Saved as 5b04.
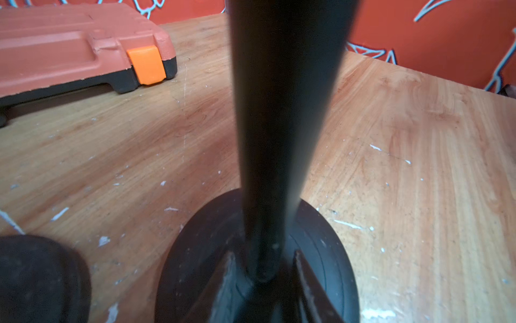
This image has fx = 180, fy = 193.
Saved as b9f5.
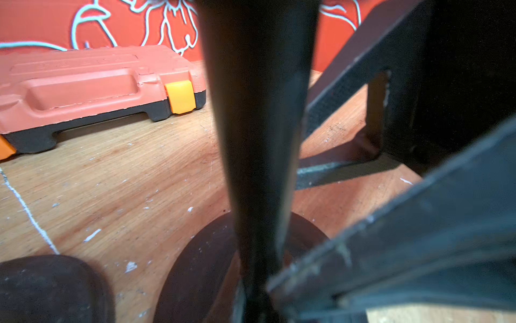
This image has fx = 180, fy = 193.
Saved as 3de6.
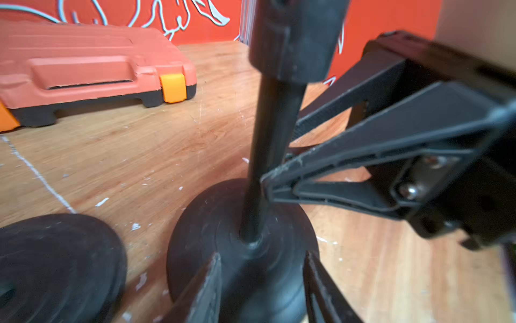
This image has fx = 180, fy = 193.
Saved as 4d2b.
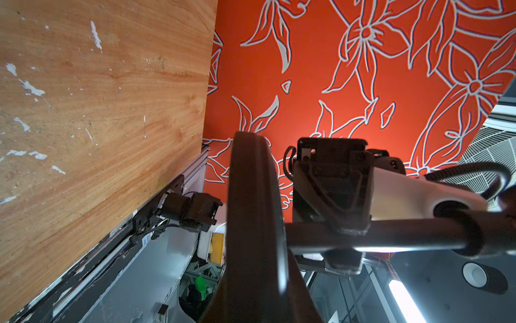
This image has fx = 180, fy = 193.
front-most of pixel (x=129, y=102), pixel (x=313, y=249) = Pixel (x=313, y=249).
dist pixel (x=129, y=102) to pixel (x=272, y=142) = 0.497 m.
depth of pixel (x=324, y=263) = 0.257 m.
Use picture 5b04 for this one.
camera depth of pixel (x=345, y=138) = 0.212 m.
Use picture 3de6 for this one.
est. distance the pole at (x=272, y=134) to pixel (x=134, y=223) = 0.166 m.
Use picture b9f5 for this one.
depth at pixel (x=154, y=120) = 0.250 m.
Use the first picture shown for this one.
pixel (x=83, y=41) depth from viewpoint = 0.208 m.
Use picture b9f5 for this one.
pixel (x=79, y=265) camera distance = 0.106 m.
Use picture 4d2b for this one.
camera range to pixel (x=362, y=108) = 0.636 m.
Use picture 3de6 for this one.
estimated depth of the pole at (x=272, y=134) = 0.069 m.
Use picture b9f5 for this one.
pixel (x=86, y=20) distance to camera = 0.347 m.
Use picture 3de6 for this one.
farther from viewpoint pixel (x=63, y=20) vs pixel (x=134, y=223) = Pixel (x=63, y=20).
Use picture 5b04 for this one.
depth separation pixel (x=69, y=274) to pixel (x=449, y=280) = 0.026 m.
